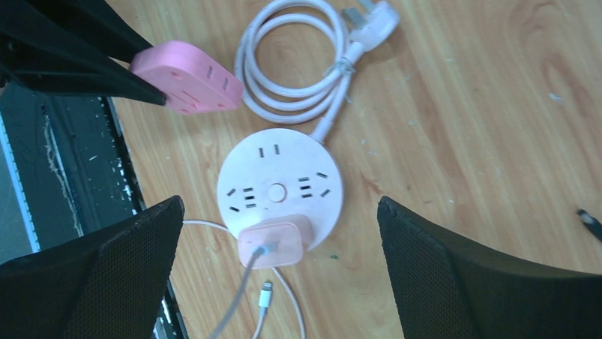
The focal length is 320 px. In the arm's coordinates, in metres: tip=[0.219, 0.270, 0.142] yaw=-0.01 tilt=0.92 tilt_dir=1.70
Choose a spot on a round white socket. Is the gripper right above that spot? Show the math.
Round white socket: at (278, 178)
Where the gripper would land: (307, 192)
Offset right in the image: about -0.023 m
Offset up in the image: about 0.011 m
Image right, in the arm's axes = (cos(yaw), sin(yaw)) = (cos(-0.01), sin(-0.01)) = (1.000, -0.010)
Image up, in the arm's axes = (-sin(yaw), cos(yaw)) = (0.010, 1.000)
Move = offset right * image right + offset up * image up = -0.023 * (1.000, -0.010) + 0.011 * (0.010, 1.000) = (-0.023, 0.011) m
New position = tip + move = (0.219, 0.270) + (-0.023, 0.011) = (0.196, 0.281) m
Distance to move = sqrt((-0.023)^2 + 0.011^2) = 0.025 m
Lined up (within 0.02 m)? 0.025 >= 0.02, so no
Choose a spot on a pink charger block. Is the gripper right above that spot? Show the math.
Pink charger block: at (201, 88)
Where the gripper would land: (307, 192)
Offset right in the image: about -0.054 m
Offset up in the image: about 0.063 m
Image right, in the arm's axes = (cos(yaw), sin(yaw)) = (cos(-0.01), sin(-0.01)) = (1.000, -0.010)
Image up, in the arm's axes = (-sin(yaw), cos(yaw)) = (0.010, 1.000)
Move = offset right * image right + offset up * image up = -0.054 * (1.000, -0.010) + 0.063 * (0.010, 1.000) = (-0.053, 0.064) m
New position = tip + move = (0.219, 0.270) + (-0.053, 0.064) = (0.166, 0.334) m
Distance to move = sqrt((-0.053)^2 + 0.064^2) = 0.083 m
Lined up (within 0.02 m)? 0.083 >= 0.02, so no
